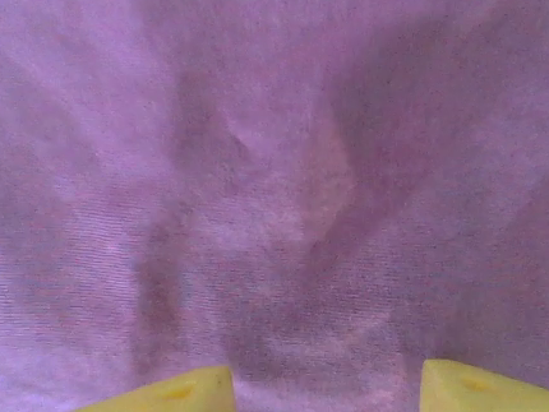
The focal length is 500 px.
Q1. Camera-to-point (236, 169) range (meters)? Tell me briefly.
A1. It's roughly 0.097 m from the lens.

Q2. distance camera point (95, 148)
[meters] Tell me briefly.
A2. The camera is 0.102 m from point (95, 148).

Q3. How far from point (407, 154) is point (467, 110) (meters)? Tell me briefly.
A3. Best guess: 0.013 m.

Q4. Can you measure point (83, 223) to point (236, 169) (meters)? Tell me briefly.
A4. About 0.035 m apart.

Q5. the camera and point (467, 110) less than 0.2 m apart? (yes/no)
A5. yes

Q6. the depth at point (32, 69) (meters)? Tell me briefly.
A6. Point (32, 69) sits about 0.101 m away.

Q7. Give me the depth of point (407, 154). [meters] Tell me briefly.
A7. That's 0.090 m.

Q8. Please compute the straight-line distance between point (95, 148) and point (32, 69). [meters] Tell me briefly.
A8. Around 0.019 m, point to point.

